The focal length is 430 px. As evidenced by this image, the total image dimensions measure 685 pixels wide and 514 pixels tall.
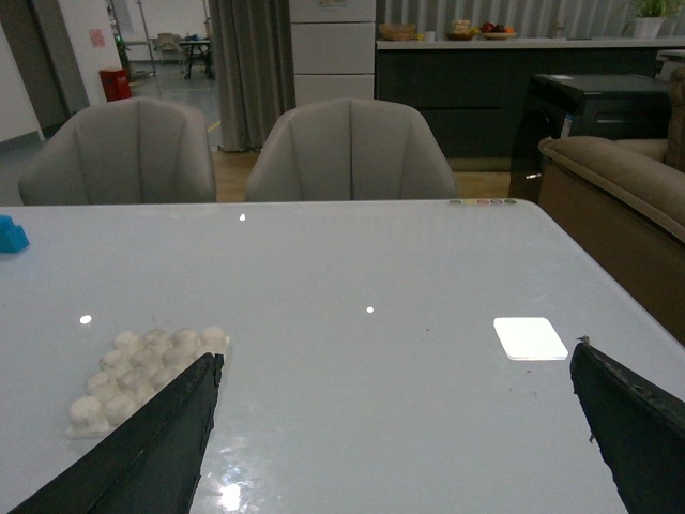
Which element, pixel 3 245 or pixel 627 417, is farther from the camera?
pixel 3 245

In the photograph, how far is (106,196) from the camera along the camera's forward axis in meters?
1.039

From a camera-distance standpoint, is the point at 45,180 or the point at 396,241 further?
the point at 45,180

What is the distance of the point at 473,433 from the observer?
15.54 inches

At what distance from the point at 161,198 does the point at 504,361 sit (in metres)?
0.868

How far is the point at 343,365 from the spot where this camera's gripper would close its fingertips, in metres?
0.385

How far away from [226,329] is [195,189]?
1.748 ft

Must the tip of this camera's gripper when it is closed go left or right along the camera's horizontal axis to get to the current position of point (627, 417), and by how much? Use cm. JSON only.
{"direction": "right", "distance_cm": 4.7}

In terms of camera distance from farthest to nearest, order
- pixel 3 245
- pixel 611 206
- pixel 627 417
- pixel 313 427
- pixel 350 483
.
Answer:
1. pixel 611 206
2. pixel 3 245
3. pixel 313 427
4. pixel 350 483
5. pixel 627 417

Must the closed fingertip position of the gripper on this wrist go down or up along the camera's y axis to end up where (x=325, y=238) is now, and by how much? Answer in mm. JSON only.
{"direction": "up", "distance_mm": 65}

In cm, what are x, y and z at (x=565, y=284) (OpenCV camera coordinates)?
(32.2, 3.2, 61.3)

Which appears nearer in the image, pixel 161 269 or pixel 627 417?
pixel 627 417

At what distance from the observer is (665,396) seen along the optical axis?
3.07 inches

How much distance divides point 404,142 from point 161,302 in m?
0.644

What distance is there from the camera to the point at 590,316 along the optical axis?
0.545 meters

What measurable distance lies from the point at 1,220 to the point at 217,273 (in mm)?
383

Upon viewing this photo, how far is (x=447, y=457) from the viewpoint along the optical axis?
0.374 metres

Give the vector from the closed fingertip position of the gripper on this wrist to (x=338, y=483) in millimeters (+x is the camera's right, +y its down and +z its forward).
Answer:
(-11, 162, 253)

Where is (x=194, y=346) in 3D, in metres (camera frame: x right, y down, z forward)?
(-0.159, 0.090, 0.456)

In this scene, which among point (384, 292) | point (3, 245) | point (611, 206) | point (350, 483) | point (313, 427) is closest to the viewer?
point (350, 483)

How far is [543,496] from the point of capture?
13.46 inches

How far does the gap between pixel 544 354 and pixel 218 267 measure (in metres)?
0.475

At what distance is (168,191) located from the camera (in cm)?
101.5

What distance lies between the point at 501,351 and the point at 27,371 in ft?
1.757

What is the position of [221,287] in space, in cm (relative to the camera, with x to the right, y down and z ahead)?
(-17.7, 3.7, 61.8)

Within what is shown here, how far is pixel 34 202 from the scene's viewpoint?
0.991 meters

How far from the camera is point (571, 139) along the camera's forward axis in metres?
1.516
